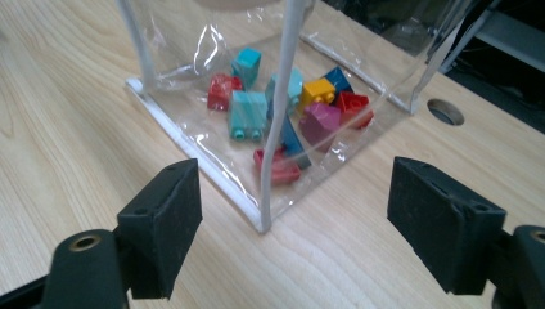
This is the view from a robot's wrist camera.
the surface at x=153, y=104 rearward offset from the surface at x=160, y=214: 0.195 metres
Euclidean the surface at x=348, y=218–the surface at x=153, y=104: 0.203 metres
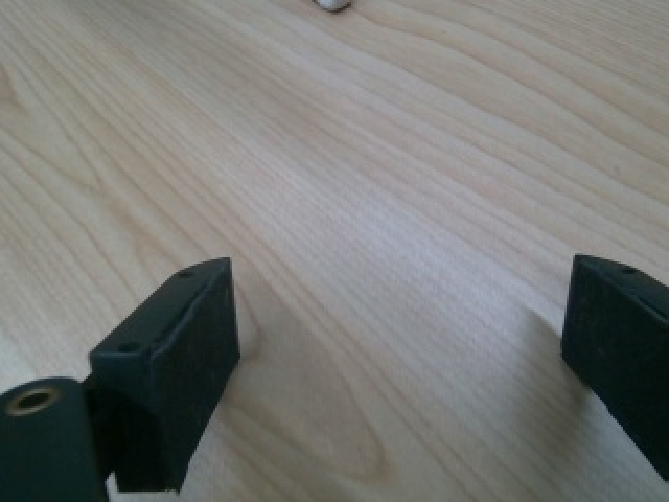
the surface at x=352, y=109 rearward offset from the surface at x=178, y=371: 0.073 metres
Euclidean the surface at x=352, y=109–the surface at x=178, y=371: 0.099 metres
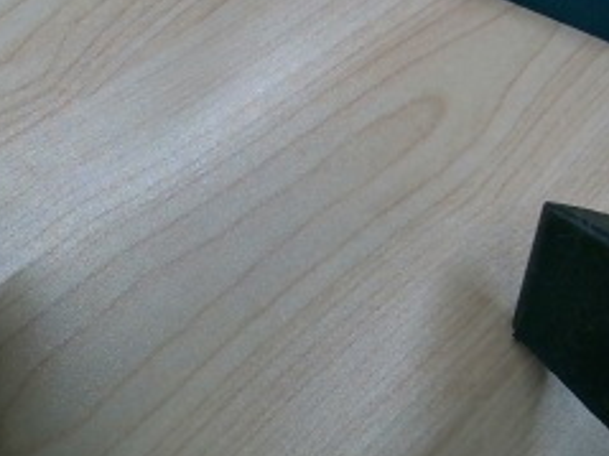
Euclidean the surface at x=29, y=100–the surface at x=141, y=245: 0.040 metres
